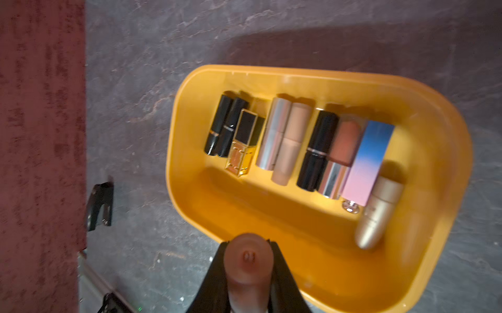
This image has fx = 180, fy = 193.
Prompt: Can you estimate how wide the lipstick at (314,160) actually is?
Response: Around 0.019 m, I'd say.

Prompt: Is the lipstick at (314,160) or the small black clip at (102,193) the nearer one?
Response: Closer: the lipstick

